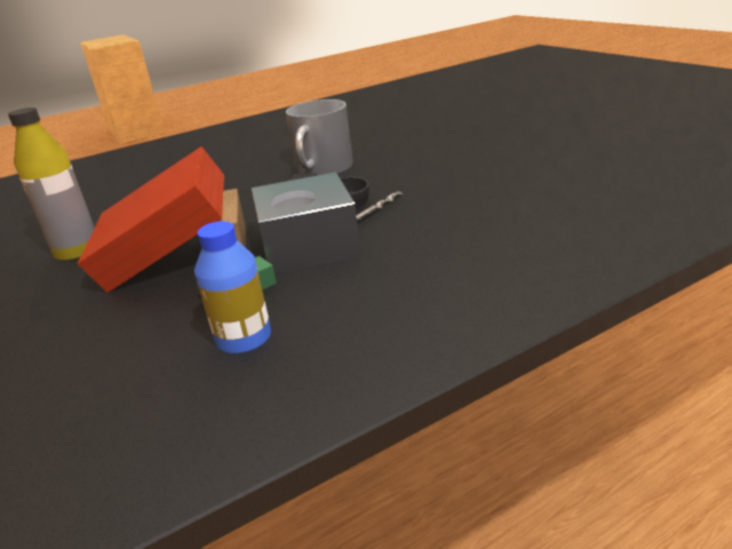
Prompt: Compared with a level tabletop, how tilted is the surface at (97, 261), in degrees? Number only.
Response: 90

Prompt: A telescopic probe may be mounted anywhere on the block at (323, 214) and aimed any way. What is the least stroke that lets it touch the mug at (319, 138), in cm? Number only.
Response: 14

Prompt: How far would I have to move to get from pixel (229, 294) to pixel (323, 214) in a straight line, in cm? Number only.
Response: 17

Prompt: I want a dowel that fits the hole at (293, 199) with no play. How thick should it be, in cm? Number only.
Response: 5

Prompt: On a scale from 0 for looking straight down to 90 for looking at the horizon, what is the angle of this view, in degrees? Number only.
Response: 60

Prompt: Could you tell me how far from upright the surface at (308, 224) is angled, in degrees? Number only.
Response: 0

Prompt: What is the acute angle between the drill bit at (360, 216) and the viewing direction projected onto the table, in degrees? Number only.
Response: 43

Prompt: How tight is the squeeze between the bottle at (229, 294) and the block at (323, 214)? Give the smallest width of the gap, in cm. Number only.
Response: 8

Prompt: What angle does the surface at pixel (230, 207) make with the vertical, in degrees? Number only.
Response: 88

